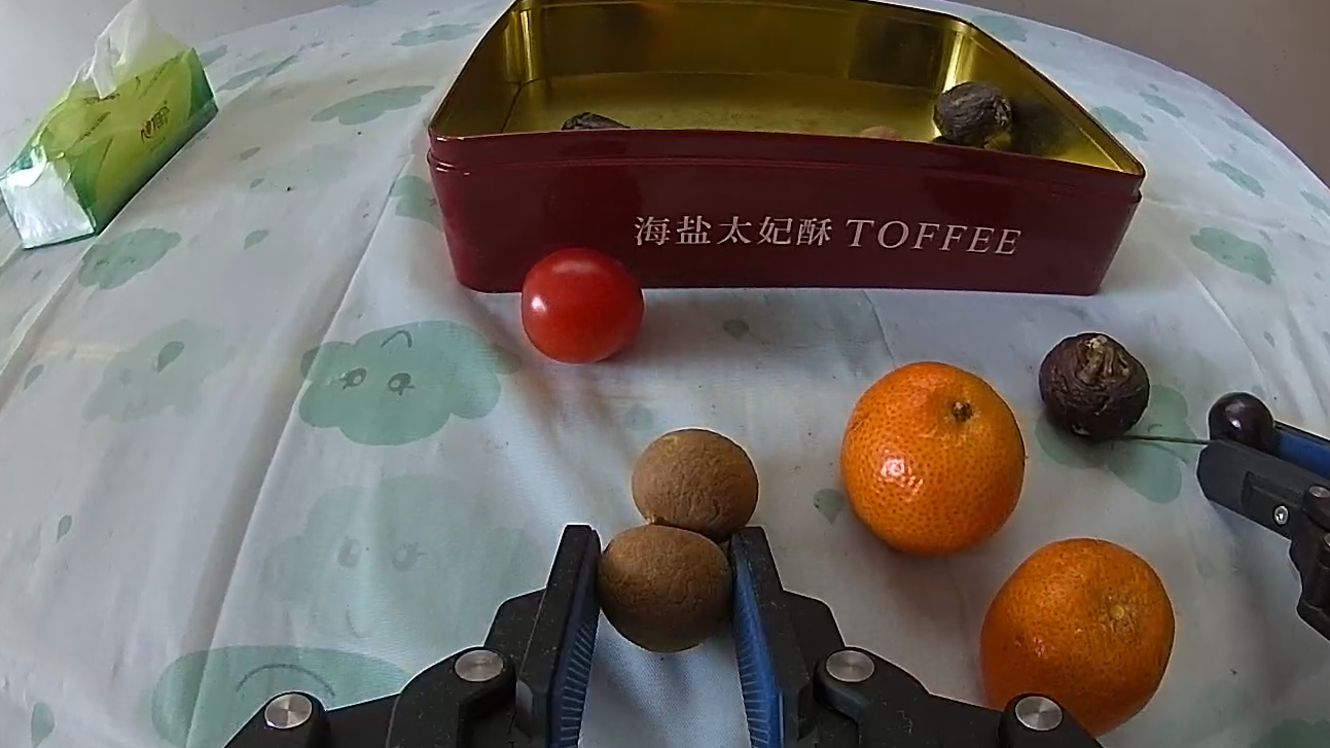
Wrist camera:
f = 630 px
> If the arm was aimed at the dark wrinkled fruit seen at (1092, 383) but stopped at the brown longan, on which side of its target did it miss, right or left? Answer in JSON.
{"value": "left"}
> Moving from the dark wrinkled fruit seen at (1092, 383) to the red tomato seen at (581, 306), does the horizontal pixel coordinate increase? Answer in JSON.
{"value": "no"}
